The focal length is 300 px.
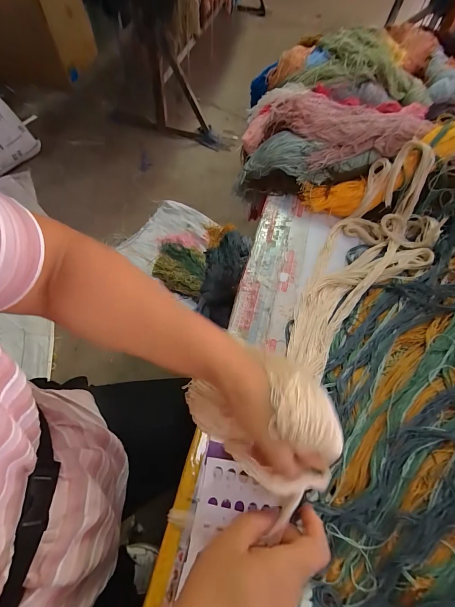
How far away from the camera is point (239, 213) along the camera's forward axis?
145.1 cm

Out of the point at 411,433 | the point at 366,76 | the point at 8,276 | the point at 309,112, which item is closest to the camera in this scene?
the point at 8,276

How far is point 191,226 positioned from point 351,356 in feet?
3.406

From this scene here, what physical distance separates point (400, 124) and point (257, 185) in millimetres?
235

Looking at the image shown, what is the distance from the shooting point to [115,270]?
0.894ft

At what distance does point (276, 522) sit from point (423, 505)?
13.5cm

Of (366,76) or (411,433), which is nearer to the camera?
(411,433)

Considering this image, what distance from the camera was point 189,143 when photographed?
1584mm

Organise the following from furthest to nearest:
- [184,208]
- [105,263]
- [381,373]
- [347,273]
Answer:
[184,208], [347,273], [381,373], [105,263]

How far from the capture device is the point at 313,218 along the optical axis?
50.6cm

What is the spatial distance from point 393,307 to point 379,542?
0.259 m

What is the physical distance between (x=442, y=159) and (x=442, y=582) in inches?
19.18

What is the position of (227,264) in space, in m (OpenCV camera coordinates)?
(-0.001, -0.147, 1.114)

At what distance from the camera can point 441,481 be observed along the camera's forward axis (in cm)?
26.9

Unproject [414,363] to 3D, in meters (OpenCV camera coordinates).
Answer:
(0.215, 0.068, 0.341)

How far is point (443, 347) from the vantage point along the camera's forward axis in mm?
334

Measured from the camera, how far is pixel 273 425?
24.7cm

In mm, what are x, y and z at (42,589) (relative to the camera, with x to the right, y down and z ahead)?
(-164, 253, 262)

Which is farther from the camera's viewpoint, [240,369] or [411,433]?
[411,433]

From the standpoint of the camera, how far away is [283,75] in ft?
2.097

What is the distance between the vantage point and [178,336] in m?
0.269

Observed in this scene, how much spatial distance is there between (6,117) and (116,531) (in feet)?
5.284

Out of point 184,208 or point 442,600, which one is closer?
point 442,600
